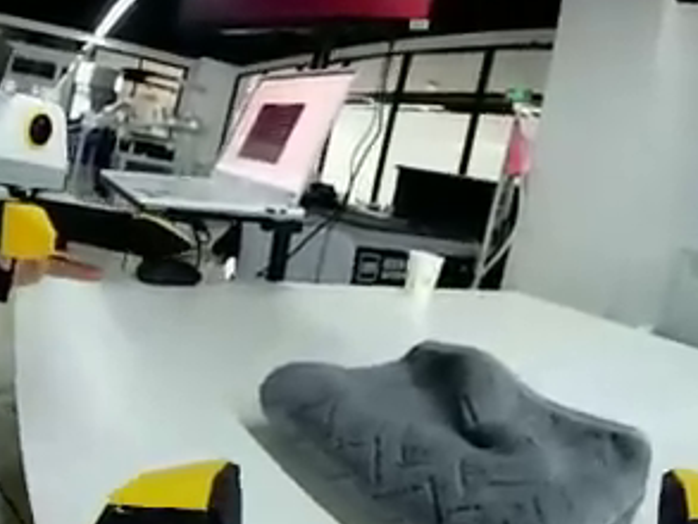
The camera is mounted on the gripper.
The nearer to the camera, of the spot at (522, 48) and the spot at (470, 456), is the spot at (470, 456).
The actual distance between the spot at (470, 456) and the spot at (651, 391) is close to 0.48 metres.
Between the spot at (84, 265) and the spot at (646, 58), the greater distance from the camera belongs to the spot at (646, 58).
